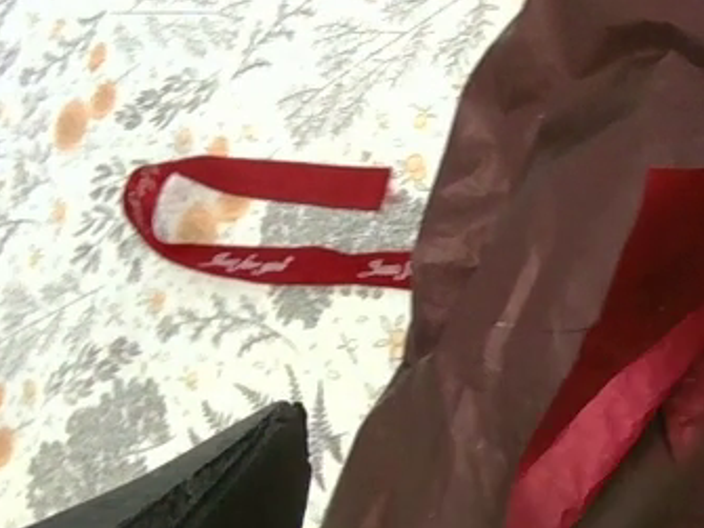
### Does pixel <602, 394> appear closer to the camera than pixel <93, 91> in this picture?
Yes

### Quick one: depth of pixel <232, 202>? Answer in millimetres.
599

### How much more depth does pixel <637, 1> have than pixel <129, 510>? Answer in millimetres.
241

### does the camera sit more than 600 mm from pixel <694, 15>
No

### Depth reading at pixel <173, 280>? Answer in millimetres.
624

